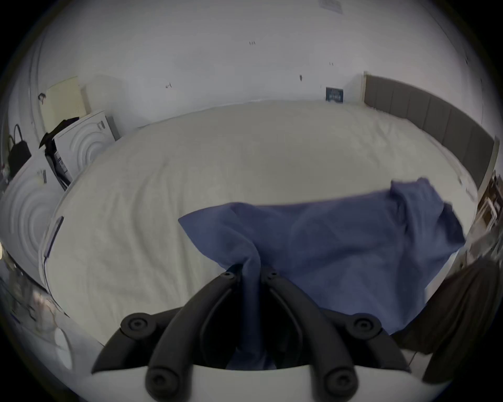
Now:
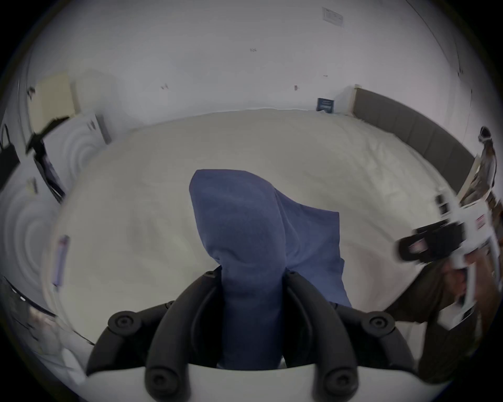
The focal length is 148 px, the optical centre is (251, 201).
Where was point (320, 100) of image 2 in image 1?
[328, 89]
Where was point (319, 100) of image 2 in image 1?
[327, 89]
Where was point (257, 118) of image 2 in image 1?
[256, 106]
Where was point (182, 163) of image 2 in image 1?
[164, 147]
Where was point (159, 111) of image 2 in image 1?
[164, 108]
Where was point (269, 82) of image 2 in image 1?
[272, 74]
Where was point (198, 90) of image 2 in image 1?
[201, 86]
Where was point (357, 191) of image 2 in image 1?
[359, 165]
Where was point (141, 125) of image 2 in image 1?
[148, 123]
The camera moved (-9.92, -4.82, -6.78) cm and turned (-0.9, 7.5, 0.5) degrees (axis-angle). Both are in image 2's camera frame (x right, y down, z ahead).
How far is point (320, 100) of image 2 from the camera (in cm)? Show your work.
Match in image 1: (328, 89)
Lens distortion: too large to triangulate
Depth by eye ~ 100.0 cm
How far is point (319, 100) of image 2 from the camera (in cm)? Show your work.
Match in image 1: (327, 89)
Lens distortion: too large to triangulate
Depth by eye ~ 99.9 cm
